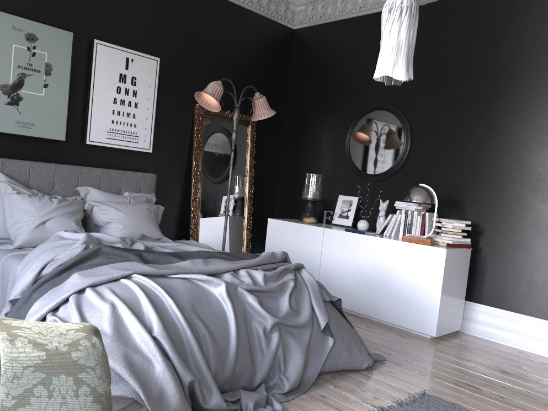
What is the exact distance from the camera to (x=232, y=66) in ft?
20.6

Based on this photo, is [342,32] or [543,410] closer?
[543,410]

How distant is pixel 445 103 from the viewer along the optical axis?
532 centimetres

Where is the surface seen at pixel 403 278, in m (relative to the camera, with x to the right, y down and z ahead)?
(1.28, 0.72, 4.85)

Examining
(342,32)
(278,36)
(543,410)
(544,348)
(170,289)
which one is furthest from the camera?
(278,36)

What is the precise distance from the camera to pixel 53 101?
4.72m

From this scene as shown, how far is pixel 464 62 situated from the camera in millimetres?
5195

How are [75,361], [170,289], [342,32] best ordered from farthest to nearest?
1. [342,32]
2. [170,289]
3. [75,361]

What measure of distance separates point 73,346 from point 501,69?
502cm

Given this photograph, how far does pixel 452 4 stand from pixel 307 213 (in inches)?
113

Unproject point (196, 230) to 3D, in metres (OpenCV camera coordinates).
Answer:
(-0.94, 0.30, 5.93)

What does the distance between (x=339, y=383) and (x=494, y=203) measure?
265 centimetres

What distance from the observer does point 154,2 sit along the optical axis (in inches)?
213

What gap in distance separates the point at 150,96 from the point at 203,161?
1.00 m

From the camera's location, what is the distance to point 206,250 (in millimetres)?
4039

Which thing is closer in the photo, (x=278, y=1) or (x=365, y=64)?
(x=365, y=64)

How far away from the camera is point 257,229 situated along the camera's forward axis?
22.5 feet

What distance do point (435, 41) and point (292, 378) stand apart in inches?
161

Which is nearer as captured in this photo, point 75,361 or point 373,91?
point 75,361

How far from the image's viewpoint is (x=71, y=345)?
1.02 m

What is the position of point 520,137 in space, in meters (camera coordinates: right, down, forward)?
(2.38, -0.66, 4.76)

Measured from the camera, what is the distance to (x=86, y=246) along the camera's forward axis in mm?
3329

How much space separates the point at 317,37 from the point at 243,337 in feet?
15.9
